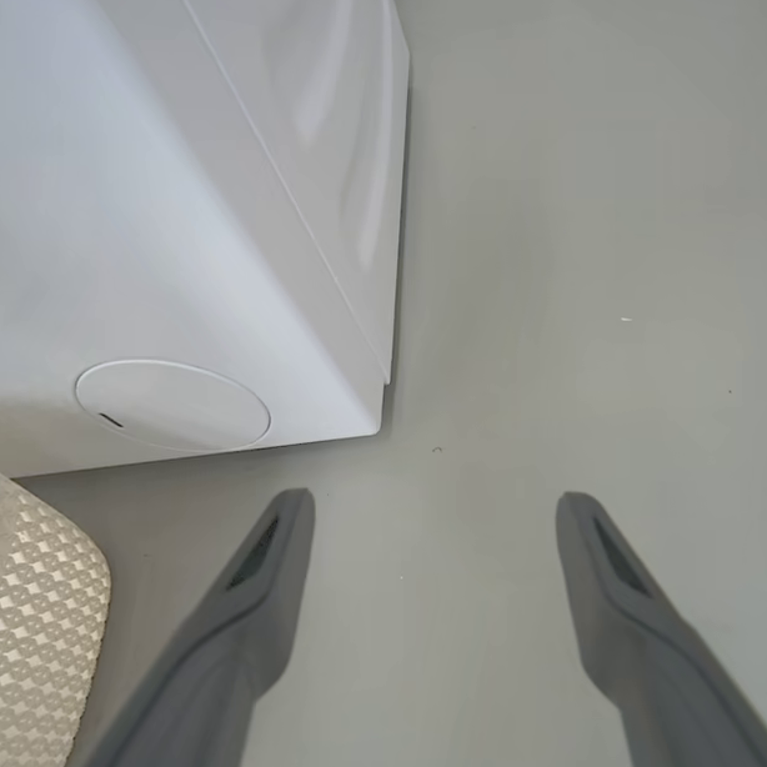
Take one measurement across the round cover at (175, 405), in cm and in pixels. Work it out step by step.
Physical span ≈ 10.3 cm
Endpoints: (75, 383), (268, 427)
Span in the image = √((268 − 75)² + (427 − 383)²) = 198 px
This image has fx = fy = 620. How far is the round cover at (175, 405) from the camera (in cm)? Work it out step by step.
Depth = focal length × physical span ÷ span in the image = 620 × 10.3 ÷ 198 = 32.3 cm
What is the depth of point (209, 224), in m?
0.223
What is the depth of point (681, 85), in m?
0.465
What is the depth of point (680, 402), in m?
0.343
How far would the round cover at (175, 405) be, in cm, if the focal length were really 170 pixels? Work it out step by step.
Depth = focal length × physical span ÷ span in the image = 170 × 10.3 ÷ 198 = 8.8 cm
